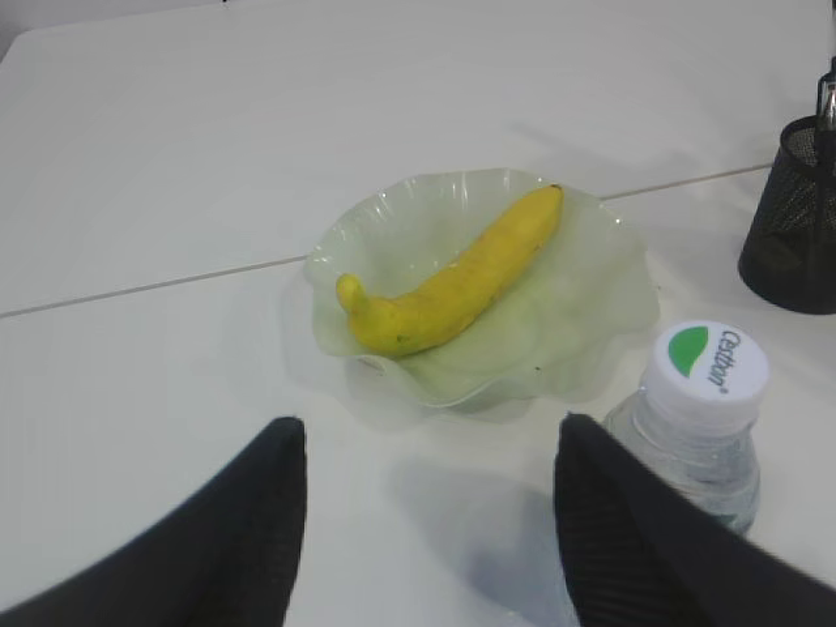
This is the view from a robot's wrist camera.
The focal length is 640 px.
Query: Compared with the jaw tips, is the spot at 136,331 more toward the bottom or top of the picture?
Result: The spot at 136,331 is closer to the top edge than the jaw tips.
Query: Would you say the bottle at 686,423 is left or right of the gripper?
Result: Easy: right.
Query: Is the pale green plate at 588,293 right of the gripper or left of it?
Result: Right for the pale green plate at 588,293.
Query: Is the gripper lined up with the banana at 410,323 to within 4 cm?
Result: No.
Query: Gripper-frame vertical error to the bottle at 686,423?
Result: The up/down move of the end effector in its own frame that lines it up with the bottle at 686,423 is 2.4 cm down.
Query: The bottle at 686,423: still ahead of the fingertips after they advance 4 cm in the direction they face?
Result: Yes.
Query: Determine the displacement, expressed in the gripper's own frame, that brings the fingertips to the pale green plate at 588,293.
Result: You'd move 10.9 cm right, 7.9 cm down and 30.4 cm forward.
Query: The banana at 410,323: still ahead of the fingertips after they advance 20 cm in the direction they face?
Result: Yes.
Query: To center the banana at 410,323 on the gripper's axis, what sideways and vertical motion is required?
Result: In the gripper's own frame, pointing the fingers straight at the banana at 410,323 calls for a shift of 0.9 cm left and 8.1 cm down.
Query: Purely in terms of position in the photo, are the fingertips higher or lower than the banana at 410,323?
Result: The fingertips are lower in the photo.
